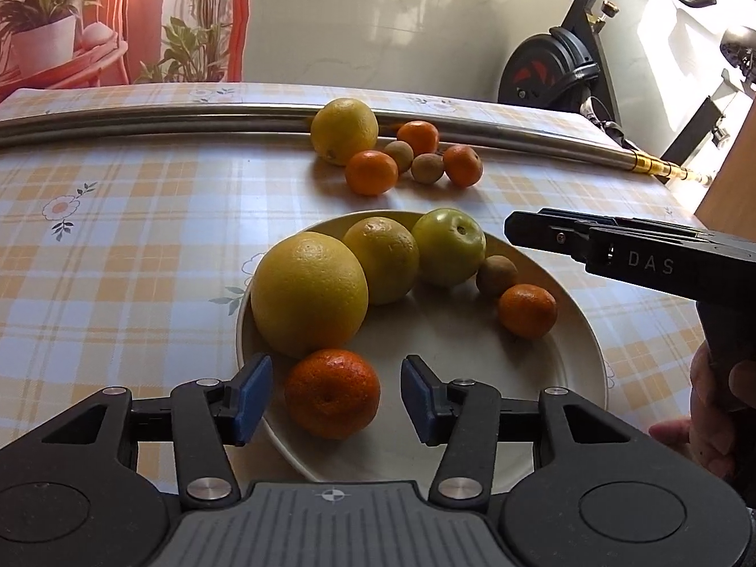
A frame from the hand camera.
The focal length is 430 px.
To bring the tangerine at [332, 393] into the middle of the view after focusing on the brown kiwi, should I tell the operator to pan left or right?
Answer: left
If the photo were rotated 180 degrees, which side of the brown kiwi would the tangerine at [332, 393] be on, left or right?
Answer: right
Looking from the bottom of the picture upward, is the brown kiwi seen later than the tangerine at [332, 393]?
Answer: yes
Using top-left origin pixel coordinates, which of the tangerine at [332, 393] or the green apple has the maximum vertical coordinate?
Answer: the tangerine
